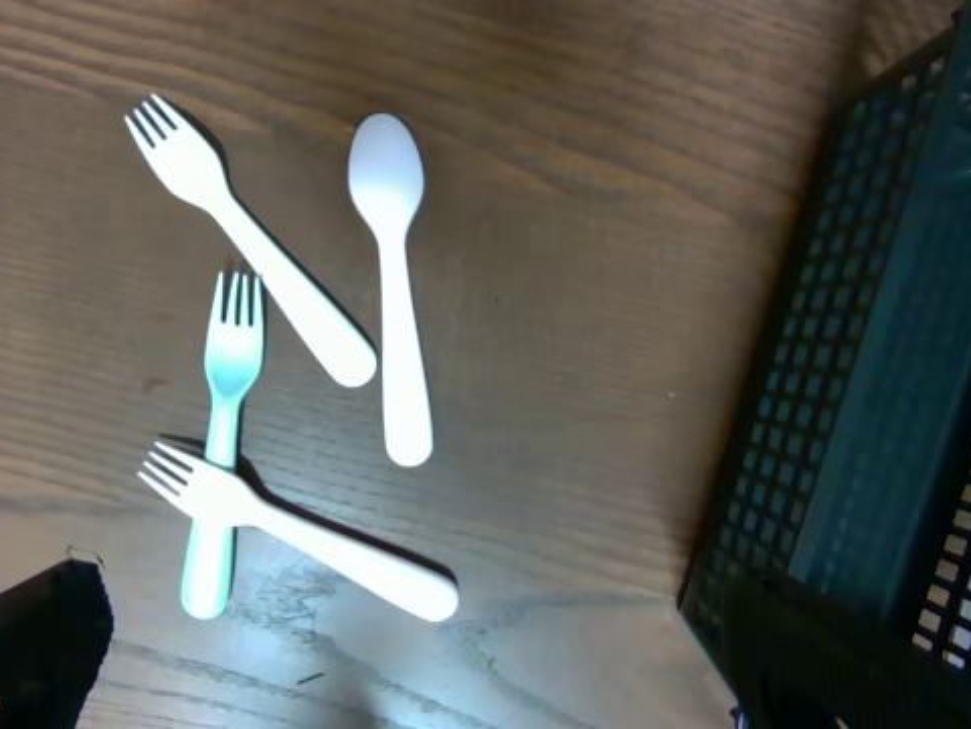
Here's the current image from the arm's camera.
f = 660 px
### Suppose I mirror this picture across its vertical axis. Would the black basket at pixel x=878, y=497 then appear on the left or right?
left

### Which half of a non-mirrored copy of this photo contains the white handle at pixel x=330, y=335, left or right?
left

